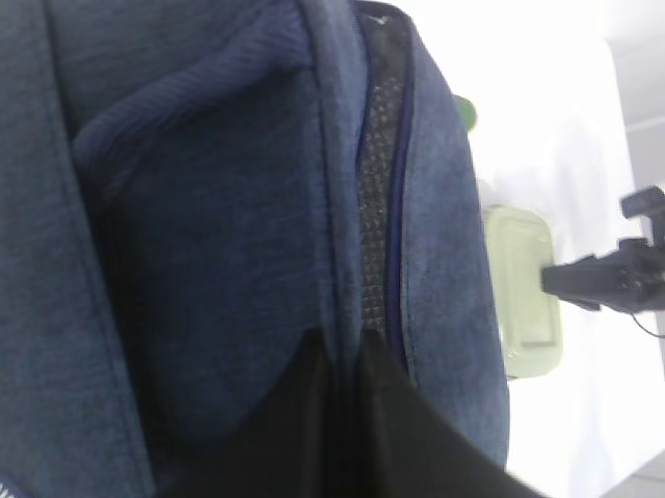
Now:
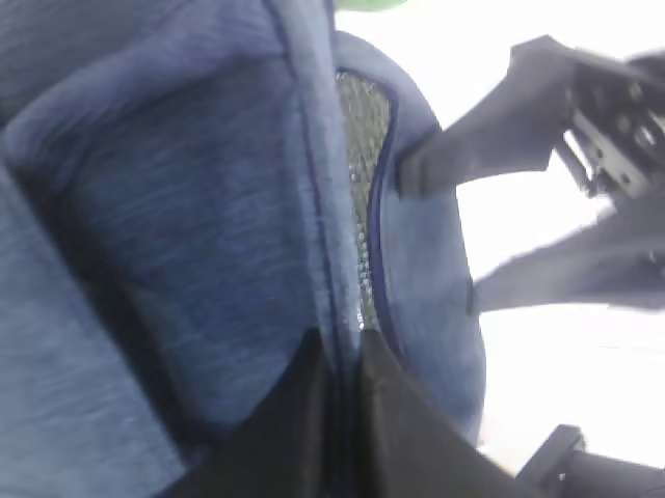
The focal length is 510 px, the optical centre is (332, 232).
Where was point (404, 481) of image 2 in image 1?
on the gripper
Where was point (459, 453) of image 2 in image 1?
on the gripper
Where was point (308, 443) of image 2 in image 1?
on the gripper
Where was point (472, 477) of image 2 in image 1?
on the gripper
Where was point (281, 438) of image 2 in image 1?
on the gripper
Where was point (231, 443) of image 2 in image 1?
on the gripper
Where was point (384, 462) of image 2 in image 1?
on the gripper
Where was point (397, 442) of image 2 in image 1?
on the gripper
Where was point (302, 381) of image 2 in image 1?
on the gripper
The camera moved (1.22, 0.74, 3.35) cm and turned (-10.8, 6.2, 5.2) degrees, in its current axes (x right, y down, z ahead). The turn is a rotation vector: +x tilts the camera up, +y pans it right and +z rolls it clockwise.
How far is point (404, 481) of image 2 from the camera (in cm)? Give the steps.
Match in image 1: it moves with the camera, so can't triangulate
Estimated depth ≈ 6.3 cm
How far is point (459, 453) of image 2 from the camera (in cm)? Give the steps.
Match in image 1: it moves with the camera, so can't triangulate
Estimated depth ≈ 7.0 cm
